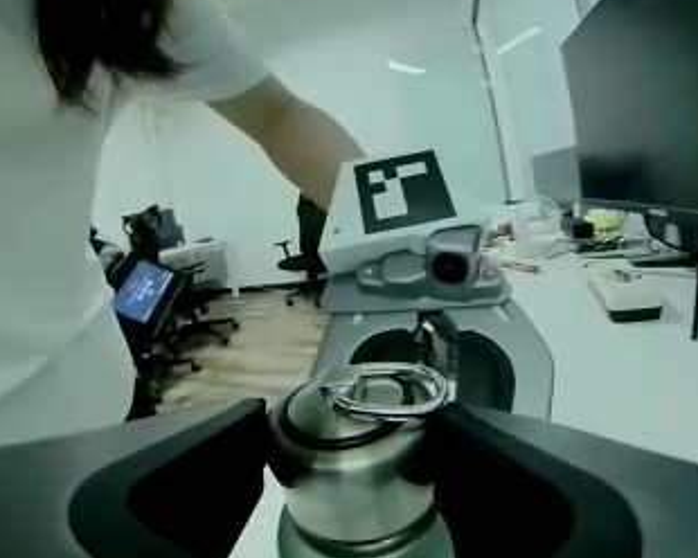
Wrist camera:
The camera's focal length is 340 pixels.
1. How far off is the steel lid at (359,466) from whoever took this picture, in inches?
3.1 in.
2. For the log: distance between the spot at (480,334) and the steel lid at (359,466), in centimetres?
10.0 cm.
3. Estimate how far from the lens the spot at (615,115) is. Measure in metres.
0.437 m.
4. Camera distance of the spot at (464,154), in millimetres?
2828 mm.
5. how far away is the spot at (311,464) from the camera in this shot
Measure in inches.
3.2 in.
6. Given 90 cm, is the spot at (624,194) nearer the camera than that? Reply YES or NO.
YES.
